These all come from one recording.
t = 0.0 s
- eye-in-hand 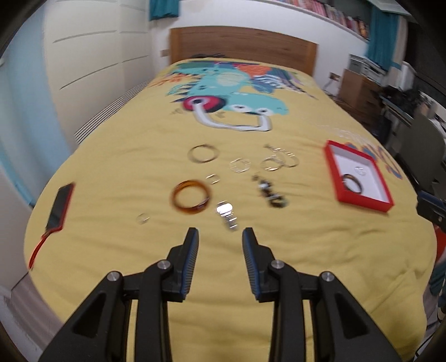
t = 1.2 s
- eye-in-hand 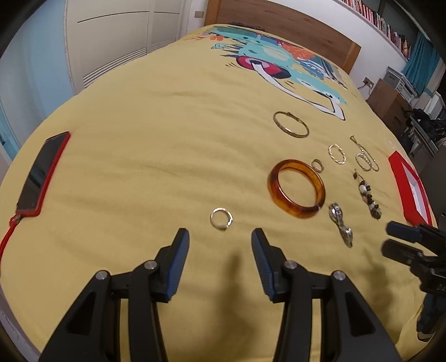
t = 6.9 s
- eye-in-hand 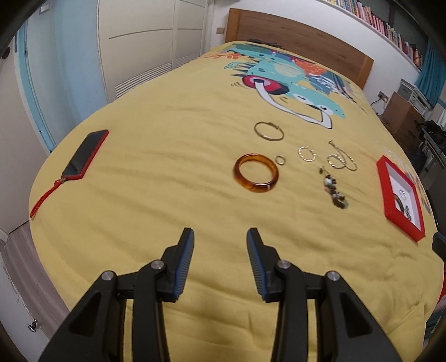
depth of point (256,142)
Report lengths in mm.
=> Point (256,142) sits about 332 mm away.
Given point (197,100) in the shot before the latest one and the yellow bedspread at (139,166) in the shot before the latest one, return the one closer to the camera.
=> The yellow bedspread at (139,166) in the shot before the latest one is closest.
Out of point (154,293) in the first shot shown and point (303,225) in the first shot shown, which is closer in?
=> point (154,293) in the first shot shown
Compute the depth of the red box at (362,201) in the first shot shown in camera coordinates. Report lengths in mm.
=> The depth is 305 mm.
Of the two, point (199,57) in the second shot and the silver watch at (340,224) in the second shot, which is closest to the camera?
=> The silver watch at (340,224) in the second shot, I think.
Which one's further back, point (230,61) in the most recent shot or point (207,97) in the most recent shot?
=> Point (230,61) in the most recent shot is further away.
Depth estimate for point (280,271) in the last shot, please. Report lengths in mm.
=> 71 mm from the camera.
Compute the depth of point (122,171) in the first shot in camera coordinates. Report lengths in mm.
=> Approximately 381 mm.
